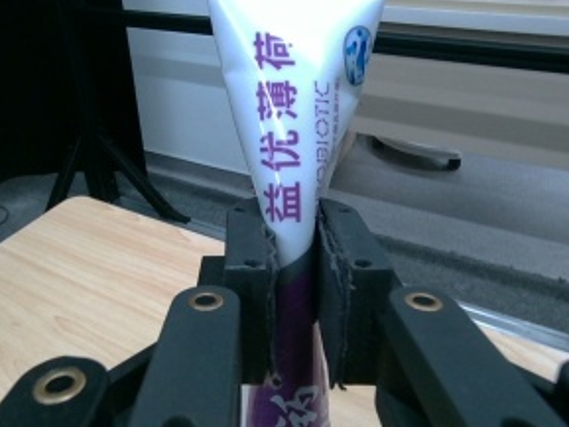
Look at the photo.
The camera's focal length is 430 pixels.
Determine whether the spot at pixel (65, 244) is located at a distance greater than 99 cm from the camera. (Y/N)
N
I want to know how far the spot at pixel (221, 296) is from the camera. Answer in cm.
It's roughly 7.1 cm from the lens.
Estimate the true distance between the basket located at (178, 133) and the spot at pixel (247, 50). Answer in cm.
I don't see any basket in this image.
